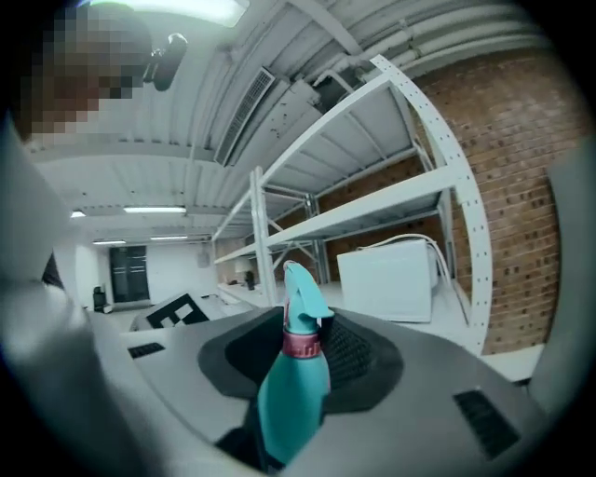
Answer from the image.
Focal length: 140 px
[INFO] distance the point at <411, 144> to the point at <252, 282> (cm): 185.8
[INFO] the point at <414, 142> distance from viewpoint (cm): 65.8
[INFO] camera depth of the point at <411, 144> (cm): 68.6
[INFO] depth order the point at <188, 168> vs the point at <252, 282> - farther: point at <188, 168>
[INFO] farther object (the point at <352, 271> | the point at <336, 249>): point at <336, 249>
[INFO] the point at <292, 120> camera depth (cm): 114.3
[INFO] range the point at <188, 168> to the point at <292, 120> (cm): 188.0
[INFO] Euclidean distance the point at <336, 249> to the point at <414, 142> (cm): 104.5
